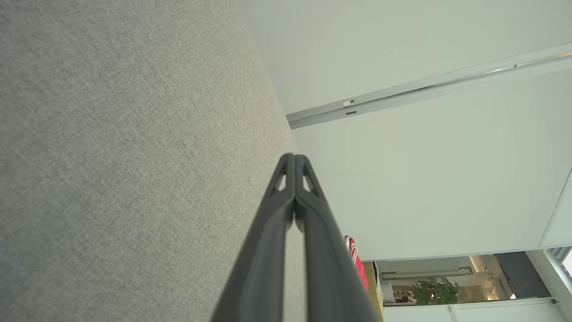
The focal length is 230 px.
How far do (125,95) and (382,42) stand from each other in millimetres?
663

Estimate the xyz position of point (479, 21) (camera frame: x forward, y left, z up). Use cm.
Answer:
(55.1, -50.0, 36.0)

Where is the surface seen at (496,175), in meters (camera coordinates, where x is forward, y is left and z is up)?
(0.861, -0.816, -0.059)

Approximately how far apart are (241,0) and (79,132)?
24.47 inches

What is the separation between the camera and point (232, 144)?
0.237 meters

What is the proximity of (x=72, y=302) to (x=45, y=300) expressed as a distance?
0.040ft

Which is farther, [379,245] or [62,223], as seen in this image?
[379,245]

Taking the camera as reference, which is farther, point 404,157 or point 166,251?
point 404,157

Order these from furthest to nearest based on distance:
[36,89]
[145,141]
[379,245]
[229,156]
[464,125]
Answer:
1. [379,245]
2. [464,125]
3. [229,156]
4. [145,141]
5. [36,89]

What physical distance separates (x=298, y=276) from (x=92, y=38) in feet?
1.163

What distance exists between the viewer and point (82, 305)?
113mm

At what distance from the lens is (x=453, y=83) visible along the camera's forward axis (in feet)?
2.224

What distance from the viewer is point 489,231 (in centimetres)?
104.9

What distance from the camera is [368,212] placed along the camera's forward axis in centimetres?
107.2

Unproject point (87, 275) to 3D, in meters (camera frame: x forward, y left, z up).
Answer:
(0.116, 0.101, -0.059)

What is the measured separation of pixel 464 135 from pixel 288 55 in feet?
2.156

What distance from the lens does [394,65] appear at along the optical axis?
0.650m

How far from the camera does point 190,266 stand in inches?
6.86

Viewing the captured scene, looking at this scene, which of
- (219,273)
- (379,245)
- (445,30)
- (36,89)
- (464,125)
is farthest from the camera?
(379,245)

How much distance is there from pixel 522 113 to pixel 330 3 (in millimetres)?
709

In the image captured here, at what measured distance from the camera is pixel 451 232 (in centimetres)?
108.8

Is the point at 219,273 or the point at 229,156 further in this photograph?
the point at 229,156

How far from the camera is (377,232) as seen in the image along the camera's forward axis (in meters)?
1.154
